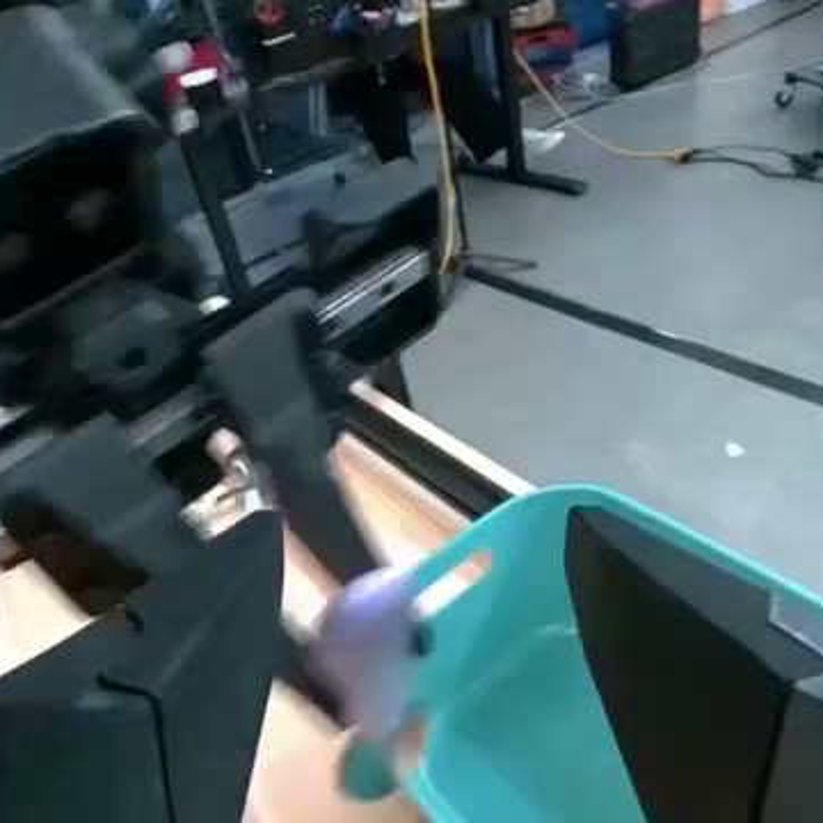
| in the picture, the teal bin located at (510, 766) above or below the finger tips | below |
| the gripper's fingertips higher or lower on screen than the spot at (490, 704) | higher |
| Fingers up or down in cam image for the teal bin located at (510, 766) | down |
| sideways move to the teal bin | right by 2.1 inches |
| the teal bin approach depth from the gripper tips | 5.6 inches |
